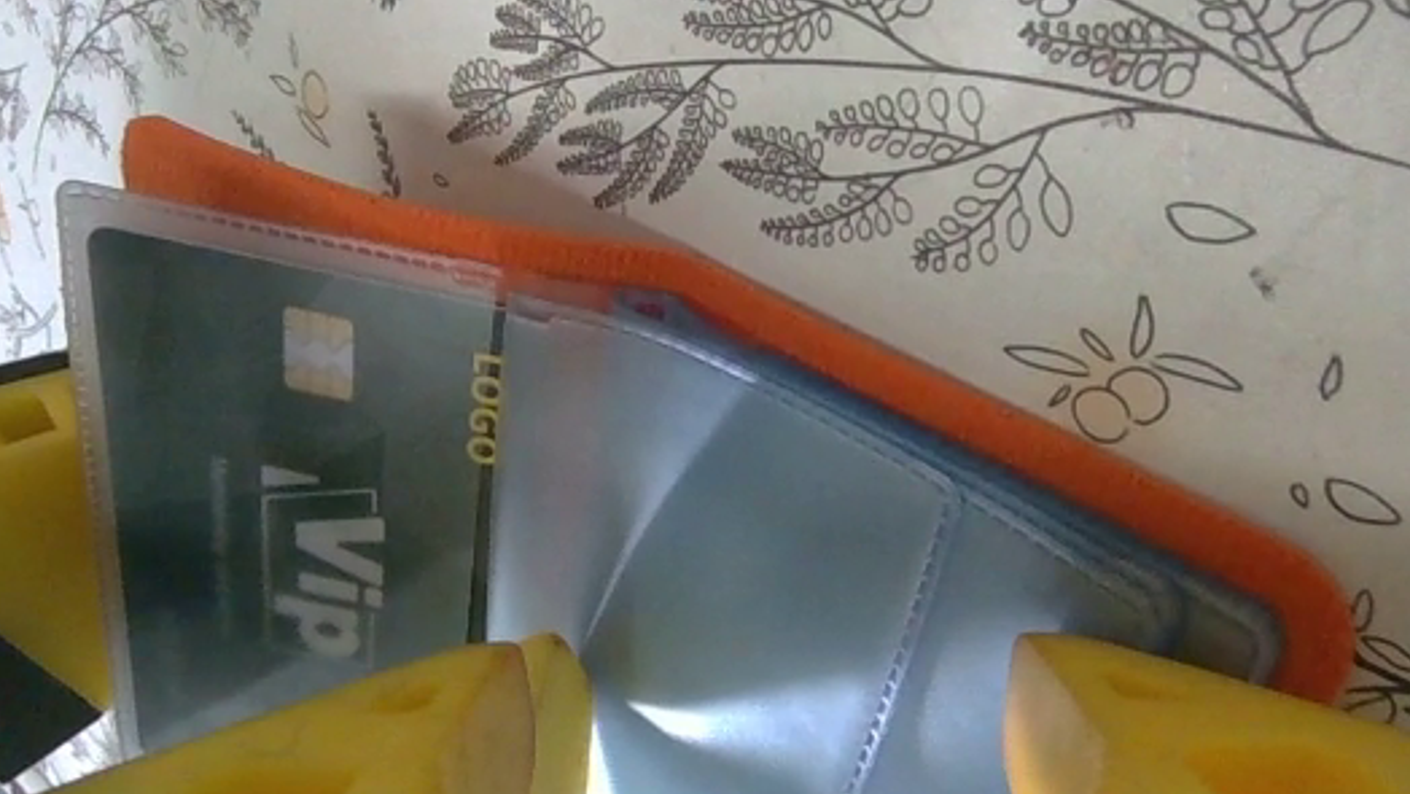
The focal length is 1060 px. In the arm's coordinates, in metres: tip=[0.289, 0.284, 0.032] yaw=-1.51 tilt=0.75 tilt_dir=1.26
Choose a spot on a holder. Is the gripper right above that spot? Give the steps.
Holder: pixel (970, 402)
Going straight down, the gripper lands at: (844, 642)
Error right in the picture ≈ 0.009 m
Error up in the picture ≈ 0.025 m
Picture right, in the arm's axes = (cos(yaw), sin(yaw)) = (cos(-1.51), sin(-1.51)) = (0.061, -0.998)
Picture up, in the arm's axes = (-sin(yaw), cos(yaw)) = (0.998, 0.061)
Move = error right * picture right + error up * picture up = 0.009 * (0.061, -0.998) + 0.025 * (0.998, 0.061) = (0.025, -0.007) m
Target = tip + move = (0.289, 0.284) + (0.025, -0.007) = (0.314, 0.277) m
Distance to move = sqrt(0.025^2 + (-0.007)^2) = 0.026 m
Lined up (within 0.02 m)? 0.026 >= 0.02, so no
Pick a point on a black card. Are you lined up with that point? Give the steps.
Black card: pixel (246, 426)
Going straight down, the gripper lands at: (844, 642)
Error right in the picture ≈ -0.067 m
Error up in the picture ≈ 0.016 m
Picture right, in the arm's axes = (cos(yaw), sin(yaw)) = (cos(-1.51), sin(-1.51)) = (0.061, -0.998)
Picture up, in the arm's axes = (-sin(yaw), cos(yaw)) = (0.998, 0.061)
Move = error right * picture right + error up * picture up = -0.067 * (0.061, -0.998) + 0.016 * (0.998, 0.061) = (0.012, 0.068) m
Target = tip + move = (0.289, 0.284) + (0.012, 0.068) = (0.301, 0.352) m
Distance to move = sqrt(0.012^2 + 0.068^2) = 0.069 m
Lined up (within 0.02 m)? 0.069 >= 0.02, so no
